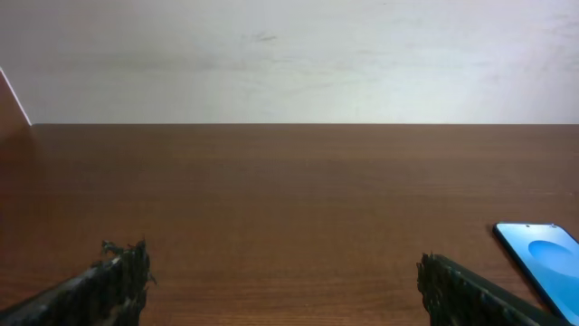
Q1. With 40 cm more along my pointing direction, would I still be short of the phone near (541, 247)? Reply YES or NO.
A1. NO

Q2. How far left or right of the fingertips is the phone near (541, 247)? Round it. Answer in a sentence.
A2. To line the gripper up with the phone near (541, 247), it needs to move 11 in right.

